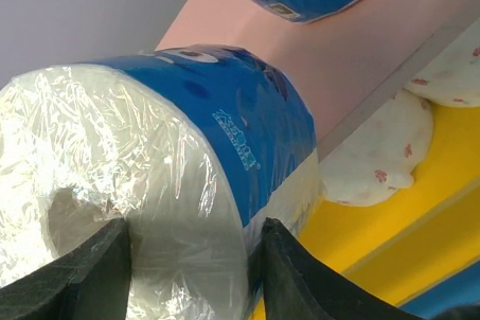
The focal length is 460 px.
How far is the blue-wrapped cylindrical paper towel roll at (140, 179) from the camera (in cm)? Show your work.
Physical size ≈ 8.9 cm
Opposite edges: (9, 83), (247, 259)
Apparent size = √((247 − 9)² + (259 − 83)²) = 296 px
Distance = focal length × physical size ÷ apparent size = 460 × 8.9 ÷ 296 = 13.8 cm
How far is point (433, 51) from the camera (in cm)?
19.2
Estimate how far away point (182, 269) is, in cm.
13.6
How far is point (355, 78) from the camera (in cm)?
21.3
